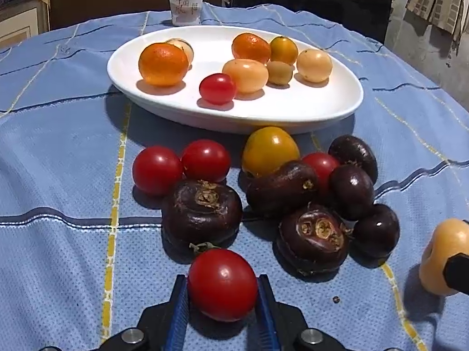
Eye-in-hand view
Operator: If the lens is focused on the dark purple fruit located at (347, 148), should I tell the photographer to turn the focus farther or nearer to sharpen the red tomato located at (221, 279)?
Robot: nearer
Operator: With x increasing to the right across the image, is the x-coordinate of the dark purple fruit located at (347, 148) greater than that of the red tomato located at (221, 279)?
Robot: yes
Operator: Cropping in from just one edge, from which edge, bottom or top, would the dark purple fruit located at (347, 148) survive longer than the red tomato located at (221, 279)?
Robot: bottom
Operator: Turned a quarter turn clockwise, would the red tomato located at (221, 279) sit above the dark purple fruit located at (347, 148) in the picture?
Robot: yes
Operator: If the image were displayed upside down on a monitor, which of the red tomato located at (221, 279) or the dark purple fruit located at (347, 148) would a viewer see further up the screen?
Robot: the red tomato
